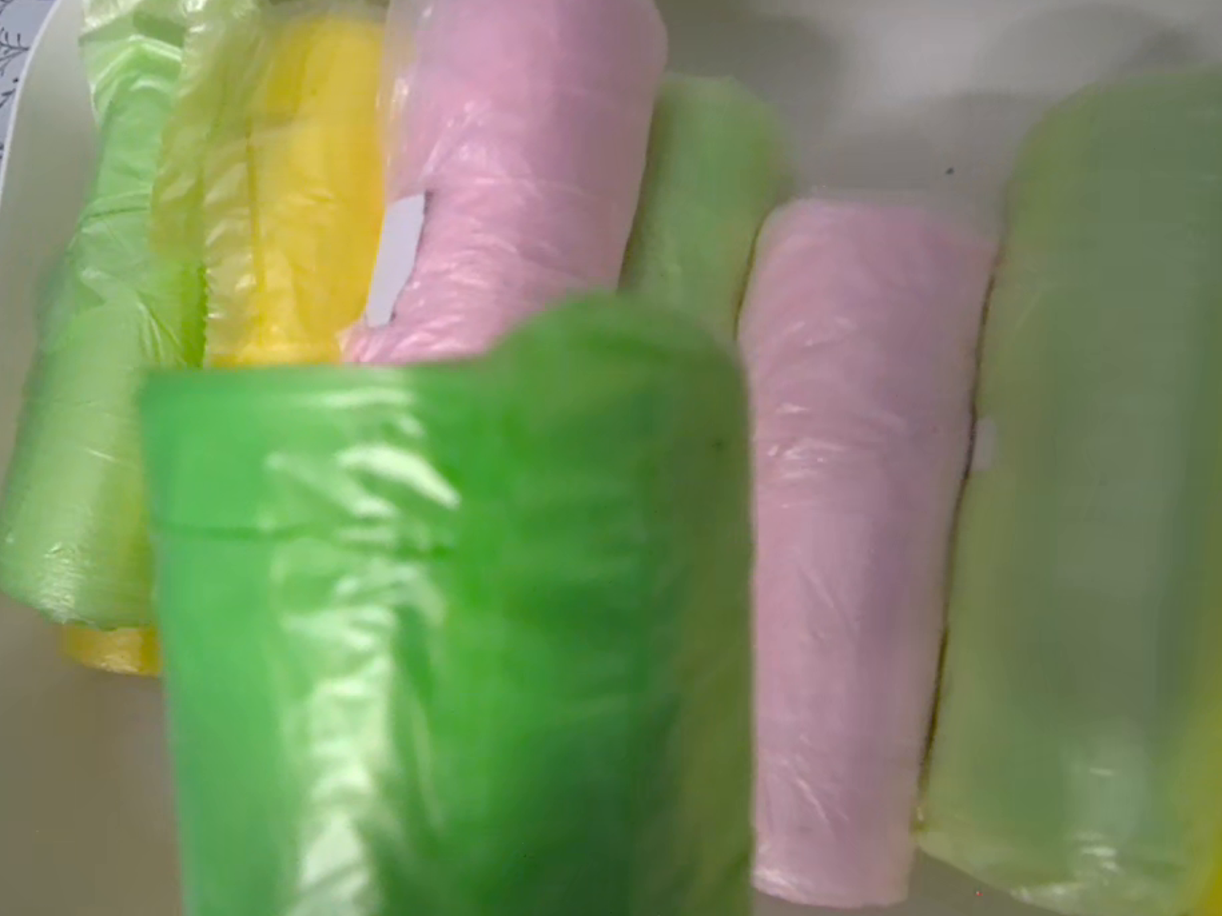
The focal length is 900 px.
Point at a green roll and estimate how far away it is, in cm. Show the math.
Position in the image: (1083, 740)
Edge pixels: (1061, 910), (1166, 74)
Apparent size = √((1166 - 1061)² + (910 - 74)²) = 843 px
Actual size ≈ 14.3 cm
Depth = focal length · actual size / apparent size = 900 · 14.3 / 843 = 15.3 cm
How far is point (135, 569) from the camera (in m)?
0.214
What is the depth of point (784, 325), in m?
0.188
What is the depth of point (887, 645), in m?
0.174
